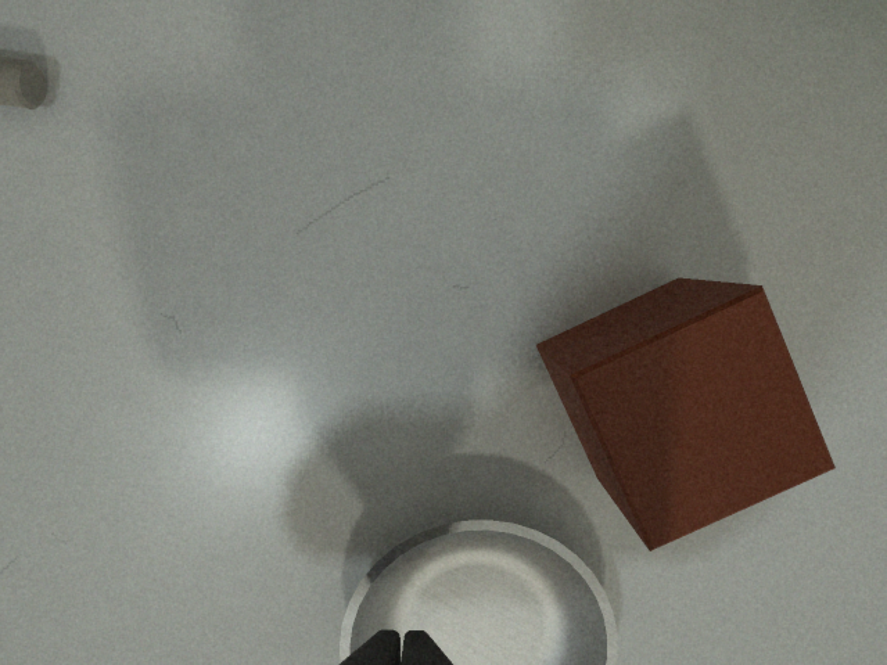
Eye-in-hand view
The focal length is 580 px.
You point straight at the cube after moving 6.4 cm to the right and 7.0 cm up.
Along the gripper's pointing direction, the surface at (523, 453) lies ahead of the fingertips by 2.9 cm.
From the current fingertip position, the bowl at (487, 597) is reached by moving 2.4 cm to the right, 0.1 cm up and 2.6 cm forward.
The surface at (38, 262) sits 14.8 cm from the gripper's fingertips.
